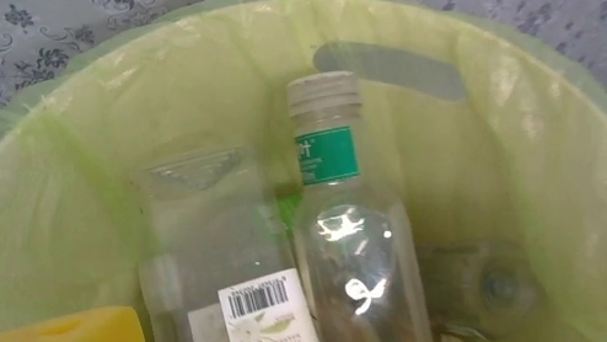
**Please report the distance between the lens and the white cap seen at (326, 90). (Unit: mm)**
256

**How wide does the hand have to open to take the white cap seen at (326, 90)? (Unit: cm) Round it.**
2

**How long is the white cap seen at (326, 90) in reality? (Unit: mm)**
38

